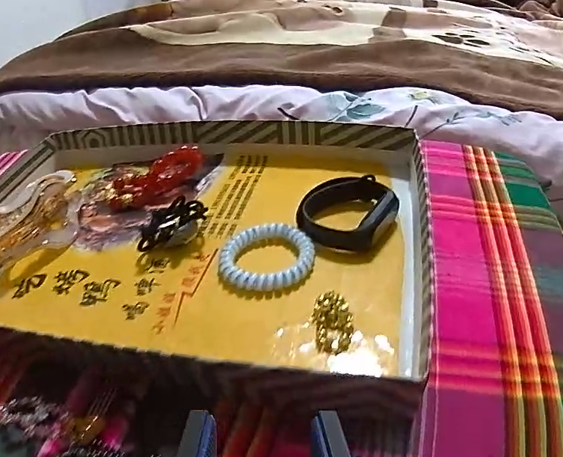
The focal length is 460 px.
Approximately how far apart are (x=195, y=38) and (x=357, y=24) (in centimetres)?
39.9

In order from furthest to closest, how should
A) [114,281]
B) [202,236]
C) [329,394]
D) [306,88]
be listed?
[306,88] → [202,236] → [114,281] → [329,394]

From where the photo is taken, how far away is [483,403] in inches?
7.22

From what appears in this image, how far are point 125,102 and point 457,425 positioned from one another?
69.1cm

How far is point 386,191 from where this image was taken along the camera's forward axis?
291mm

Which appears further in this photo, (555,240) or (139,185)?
(139,185)

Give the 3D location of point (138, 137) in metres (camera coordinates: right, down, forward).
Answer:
(-0.124, -0.083, 0.389)

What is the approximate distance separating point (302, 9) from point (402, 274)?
994mm

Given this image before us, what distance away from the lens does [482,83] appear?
0.723 metres

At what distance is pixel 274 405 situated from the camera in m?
0.185

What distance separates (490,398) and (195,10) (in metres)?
1.171

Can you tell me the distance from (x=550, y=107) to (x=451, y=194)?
1.606 ft

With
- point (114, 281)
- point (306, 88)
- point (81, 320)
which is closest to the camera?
point (81, 320)

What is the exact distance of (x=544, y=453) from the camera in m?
0.158

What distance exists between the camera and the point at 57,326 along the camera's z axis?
0.234 metres

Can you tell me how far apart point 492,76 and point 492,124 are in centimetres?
28.7

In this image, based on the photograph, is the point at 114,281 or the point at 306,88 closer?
the point at 114,281

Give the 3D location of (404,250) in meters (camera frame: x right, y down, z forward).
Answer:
(0.074, 0.012, 0.270)

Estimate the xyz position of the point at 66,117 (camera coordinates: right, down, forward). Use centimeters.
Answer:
(-36.2, -20.3, 71.9)

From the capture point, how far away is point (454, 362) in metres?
0.204

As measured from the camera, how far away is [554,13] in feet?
5.120

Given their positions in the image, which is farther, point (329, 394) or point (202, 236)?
point (202, 236)

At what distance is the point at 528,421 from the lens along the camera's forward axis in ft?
0.565
